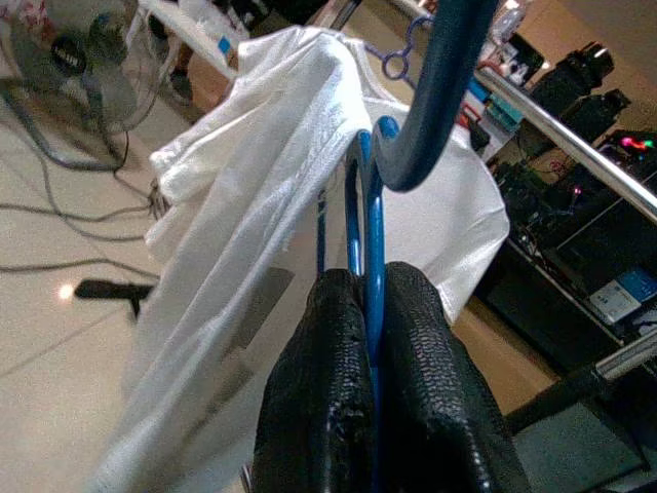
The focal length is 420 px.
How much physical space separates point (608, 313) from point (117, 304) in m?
1.273

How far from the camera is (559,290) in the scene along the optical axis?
104.8 centimetres

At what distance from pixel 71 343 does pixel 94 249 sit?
0.249 meters

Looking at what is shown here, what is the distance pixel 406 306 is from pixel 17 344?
3.275ft

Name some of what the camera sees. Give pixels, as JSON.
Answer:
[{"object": "blue wire", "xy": [368, 216]}]

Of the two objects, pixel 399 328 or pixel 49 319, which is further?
pixel 49 319

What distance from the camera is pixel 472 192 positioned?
0.628m

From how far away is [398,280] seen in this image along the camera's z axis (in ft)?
0.264

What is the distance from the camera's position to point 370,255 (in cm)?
8.2

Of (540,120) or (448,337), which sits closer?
(448,337)

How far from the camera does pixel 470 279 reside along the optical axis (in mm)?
673

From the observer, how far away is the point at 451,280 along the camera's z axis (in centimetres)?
64.9

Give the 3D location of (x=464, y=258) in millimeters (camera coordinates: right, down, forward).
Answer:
(212, 26, 648)

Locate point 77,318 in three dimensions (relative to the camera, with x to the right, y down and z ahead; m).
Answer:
(-0.565, 0.172, 0.915)

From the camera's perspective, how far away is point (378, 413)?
0.210 ft

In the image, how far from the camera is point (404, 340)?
0.067m

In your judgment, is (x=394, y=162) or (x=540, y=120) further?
(x=540, y=120)
